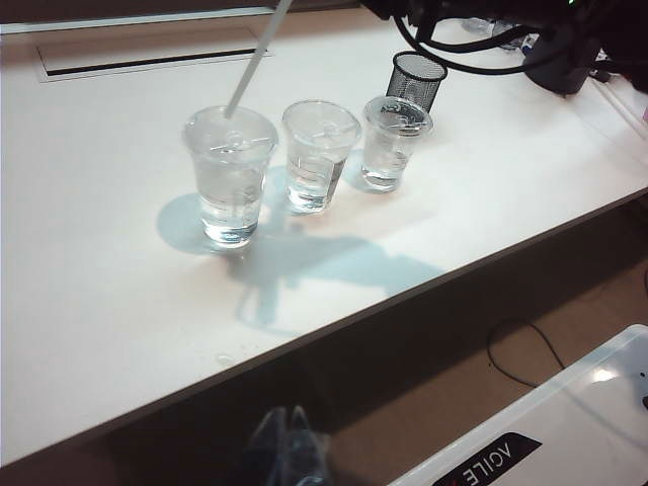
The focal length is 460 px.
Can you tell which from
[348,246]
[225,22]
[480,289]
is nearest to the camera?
[348,246]

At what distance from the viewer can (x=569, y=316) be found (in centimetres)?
148.5

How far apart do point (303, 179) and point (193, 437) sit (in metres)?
0.740

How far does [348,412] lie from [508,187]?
2.243 feet

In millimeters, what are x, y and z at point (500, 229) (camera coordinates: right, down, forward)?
(249, -22, 684)

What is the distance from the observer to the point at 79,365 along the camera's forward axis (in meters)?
0.444

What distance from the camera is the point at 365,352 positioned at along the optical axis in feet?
4.122

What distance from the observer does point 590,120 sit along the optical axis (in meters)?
0.957

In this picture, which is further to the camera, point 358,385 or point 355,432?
point 358,385

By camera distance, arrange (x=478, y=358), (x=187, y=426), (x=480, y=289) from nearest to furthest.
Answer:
(x=187, y=426) < (x=478, y=358) < (x=480, y=289)

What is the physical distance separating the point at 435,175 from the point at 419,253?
0.178 metres

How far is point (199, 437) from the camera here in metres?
1.039

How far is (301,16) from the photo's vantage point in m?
1.016

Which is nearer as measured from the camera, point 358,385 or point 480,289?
point 358,385

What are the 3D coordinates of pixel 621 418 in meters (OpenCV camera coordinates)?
(0.319, 0.193, 0.509)

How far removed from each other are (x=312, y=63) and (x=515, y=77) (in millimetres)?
464

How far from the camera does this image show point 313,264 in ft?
1.886

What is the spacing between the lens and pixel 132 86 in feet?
2.427

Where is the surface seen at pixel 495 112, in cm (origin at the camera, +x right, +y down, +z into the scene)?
(31.9, -25.7, 90.4)

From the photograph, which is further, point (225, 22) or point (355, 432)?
point (355, 432)

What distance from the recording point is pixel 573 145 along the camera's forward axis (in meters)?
0.881

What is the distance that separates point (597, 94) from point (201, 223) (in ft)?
3.101

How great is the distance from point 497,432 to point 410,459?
693mm
